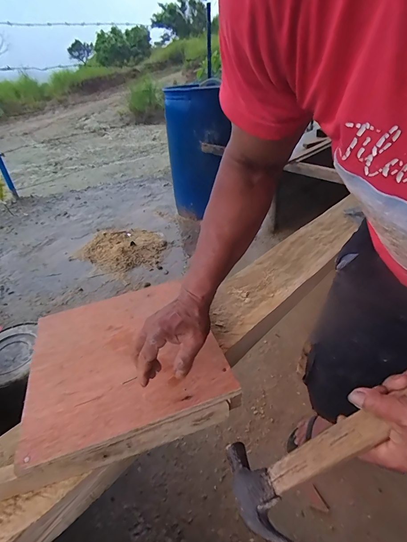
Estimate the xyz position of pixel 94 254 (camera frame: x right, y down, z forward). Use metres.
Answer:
(-0.744, -0.114, 2.022)

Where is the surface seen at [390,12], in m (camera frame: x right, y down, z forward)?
(0.094, -0.131, 0.149)

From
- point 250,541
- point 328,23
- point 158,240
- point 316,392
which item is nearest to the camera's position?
point 328,23

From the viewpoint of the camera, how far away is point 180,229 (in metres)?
2.336

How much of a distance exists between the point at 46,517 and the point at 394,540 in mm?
811

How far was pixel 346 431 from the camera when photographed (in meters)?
0.317

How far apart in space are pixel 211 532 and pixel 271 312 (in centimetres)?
60.3

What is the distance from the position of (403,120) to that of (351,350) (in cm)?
42.7

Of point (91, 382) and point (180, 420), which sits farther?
point (91, 382)

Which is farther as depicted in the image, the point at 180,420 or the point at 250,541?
the point at 250,541

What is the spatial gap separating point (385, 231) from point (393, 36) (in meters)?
0.144

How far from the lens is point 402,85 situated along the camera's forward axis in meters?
0.162

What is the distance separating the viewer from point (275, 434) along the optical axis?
3.082 ft

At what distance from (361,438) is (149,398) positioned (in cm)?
26.8

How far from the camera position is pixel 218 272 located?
0.422m

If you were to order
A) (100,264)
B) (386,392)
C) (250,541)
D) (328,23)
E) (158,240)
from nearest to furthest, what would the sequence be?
1. (328,23)
2. (386,392)
3. (250,541)
4. (100,264)
5. (158,240)

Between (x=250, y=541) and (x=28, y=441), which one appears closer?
(x=28, y=441)

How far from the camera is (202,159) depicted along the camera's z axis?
240.3 centimetres

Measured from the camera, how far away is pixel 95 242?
84.87 inches

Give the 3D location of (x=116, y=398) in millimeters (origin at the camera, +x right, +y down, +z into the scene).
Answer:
(-126, 184, 429)

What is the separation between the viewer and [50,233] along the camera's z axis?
7.730 feet

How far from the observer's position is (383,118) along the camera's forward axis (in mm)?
180

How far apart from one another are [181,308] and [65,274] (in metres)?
1.675
